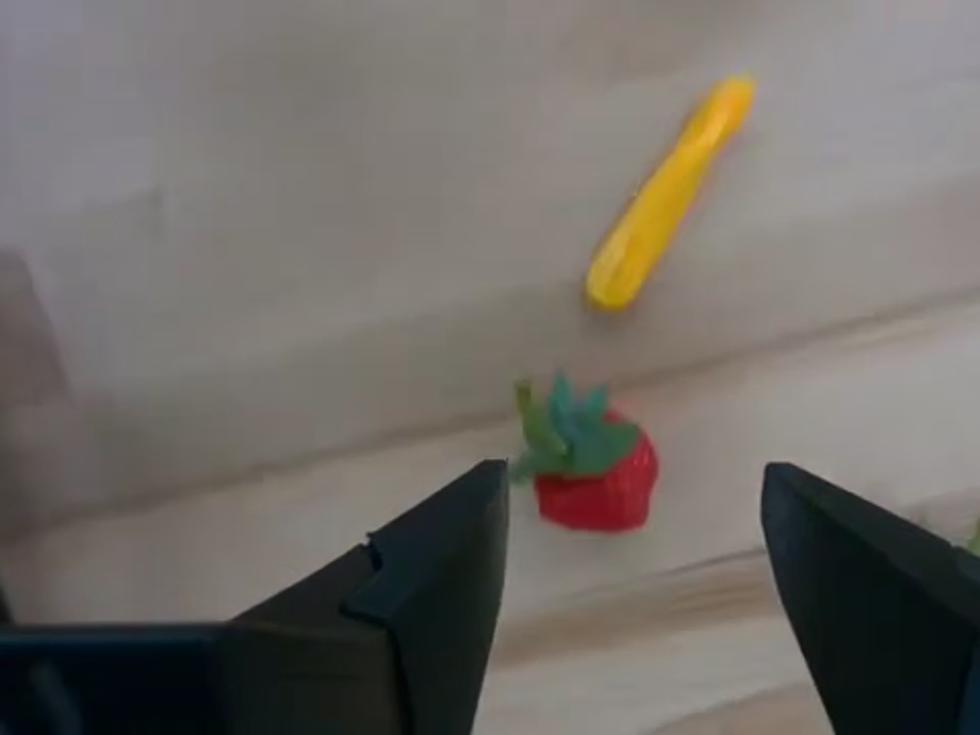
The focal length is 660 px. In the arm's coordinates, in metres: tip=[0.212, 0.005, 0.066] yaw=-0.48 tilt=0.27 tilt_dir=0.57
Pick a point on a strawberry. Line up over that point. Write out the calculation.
Strawberry: at (589, 468)
Going straight down, the gripper lands at: (584, 422)
Error right in the image ≈ 0.000 m
Error up in the image ≈ -0.011 m
Image right, in the arm's axes = (cos(yaw), sin(yaw)) = (cos(-0.48), sin(-0.48)) = (0.887, -0.462)
Image up, in the arm's axes = (-sin(yaw), cos(yaw)) = (0.462, 0.887)
Move = error right × image right + error up × image up = 0.000 × (0.887, -0.462) + (-0.011) × (0.462, 0.887) = (-0.005, -0.010) m
Target = tip + move = (0.212, 0.005) + (-0.005, -0.010) = (0.207, -0.005) m
Length of the move = √((-0.005)² + (-0.010)²) = 0.011 m
Lined up already (within 0.02 m)? 0.011 < 0.02, so yes
